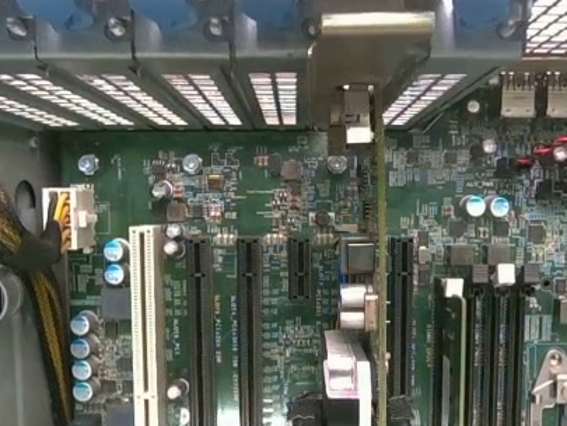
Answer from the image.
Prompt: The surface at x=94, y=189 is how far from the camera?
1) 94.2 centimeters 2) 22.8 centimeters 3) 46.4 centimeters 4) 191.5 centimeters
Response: 2

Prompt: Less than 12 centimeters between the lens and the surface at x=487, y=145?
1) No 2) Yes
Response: 1

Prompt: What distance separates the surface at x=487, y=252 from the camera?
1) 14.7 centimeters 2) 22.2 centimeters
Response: 2

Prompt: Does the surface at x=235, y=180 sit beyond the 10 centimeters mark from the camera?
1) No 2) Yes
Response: 2

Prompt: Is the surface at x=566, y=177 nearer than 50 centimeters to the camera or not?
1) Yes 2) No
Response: 1

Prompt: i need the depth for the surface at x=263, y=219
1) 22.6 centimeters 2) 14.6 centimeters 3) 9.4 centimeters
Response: 1

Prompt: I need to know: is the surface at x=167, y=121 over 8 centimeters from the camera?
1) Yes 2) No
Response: 1

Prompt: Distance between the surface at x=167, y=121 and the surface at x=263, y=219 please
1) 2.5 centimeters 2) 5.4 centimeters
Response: 2

